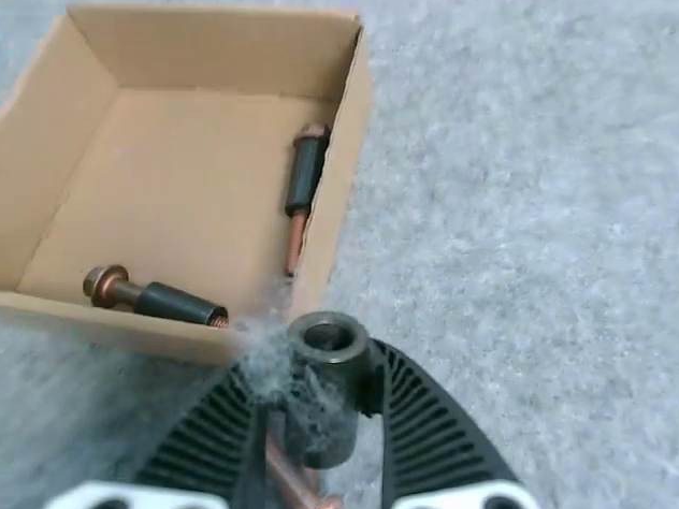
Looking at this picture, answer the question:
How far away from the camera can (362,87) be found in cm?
22.6

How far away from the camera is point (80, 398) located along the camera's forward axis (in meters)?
0.21

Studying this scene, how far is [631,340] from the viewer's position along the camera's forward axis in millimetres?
184

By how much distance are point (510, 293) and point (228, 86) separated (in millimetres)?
185

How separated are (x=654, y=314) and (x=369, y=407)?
0.14 meters

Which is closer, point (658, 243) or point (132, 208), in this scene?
point (658, 243)

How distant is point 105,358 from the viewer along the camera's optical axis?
21.8cm

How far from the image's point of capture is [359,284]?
212 mm

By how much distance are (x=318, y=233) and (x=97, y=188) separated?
14.1 centimetres

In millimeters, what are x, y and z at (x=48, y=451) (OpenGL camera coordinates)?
(-120, -81, -203)

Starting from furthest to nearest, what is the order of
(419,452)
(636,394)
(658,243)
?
(658,243)
(636,394)
(419,452)

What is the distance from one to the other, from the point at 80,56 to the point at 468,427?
269 mm

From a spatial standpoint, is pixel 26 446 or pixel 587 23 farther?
pixel 587 23

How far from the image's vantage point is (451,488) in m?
0.08

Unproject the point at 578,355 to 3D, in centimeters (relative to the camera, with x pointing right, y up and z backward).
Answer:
(9.2, -3.9, -18.5)

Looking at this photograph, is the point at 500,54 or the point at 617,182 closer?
the point at 617,182

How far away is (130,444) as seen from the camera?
199 mm

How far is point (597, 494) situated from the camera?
164 millimetres

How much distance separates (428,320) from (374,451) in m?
0.06

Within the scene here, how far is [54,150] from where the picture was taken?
24.9cm

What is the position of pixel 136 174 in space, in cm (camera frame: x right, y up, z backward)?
(-10.6, 4.2, -25.7)

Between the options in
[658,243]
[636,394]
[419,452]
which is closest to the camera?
[419,452]

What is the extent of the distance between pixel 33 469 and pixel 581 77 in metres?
0.30
